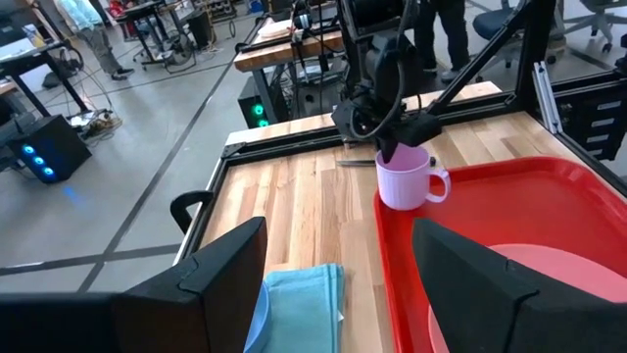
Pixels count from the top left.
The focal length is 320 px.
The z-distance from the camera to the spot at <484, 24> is 2.80 meters.
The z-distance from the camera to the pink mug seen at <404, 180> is 0.51 meters.
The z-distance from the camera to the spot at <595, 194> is 0.49 meters.
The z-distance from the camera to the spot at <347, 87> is 0.67 meters.
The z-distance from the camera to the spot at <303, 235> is 0.59 meters.
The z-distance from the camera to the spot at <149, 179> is 2.66 meters.
